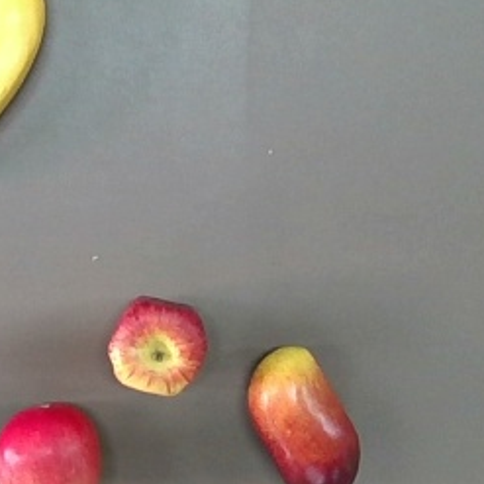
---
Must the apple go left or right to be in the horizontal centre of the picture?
right
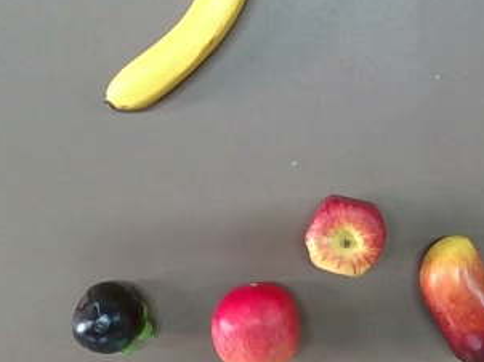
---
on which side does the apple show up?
right
